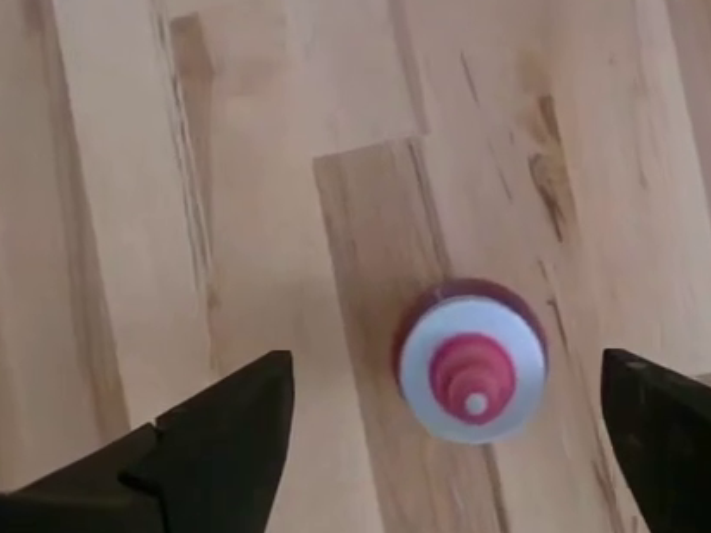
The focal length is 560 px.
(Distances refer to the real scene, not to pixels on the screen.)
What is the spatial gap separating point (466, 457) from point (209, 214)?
12.9 cm

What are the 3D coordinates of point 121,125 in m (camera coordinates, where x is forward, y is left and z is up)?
(0.219, 0.088, 0.053)

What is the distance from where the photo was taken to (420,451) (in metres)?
0.197

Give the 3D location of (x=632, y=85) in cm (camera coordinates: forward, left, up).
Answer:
(18.7, -9.6, 6.3)

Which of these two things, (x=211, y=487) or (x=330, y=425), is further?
(x=330, y=425)

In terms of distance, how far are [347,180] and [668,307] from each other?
0.396 ft

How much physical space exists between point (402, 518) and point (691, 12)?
204 millimetres

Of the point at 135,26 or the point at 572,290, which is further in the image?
the point at 135,26

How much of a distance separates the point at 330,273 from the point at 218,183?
0.054 m

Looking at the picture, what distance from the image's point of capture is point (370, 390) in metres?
0.201

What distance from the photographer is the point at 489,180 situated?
0.195 meters

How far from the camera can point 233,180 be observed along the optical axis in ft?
0.693

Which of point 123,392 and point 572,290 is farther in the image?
point 123,392

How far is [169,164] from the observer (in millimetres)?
216

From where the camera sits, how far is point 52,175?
0.733 ft

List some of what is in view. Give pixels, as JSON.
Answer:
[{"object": "pink food coloring bottle", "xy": [470, 361]}]

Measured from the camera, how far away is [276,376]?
0.096 meters

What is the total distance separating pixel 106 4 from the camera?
222 millimetres
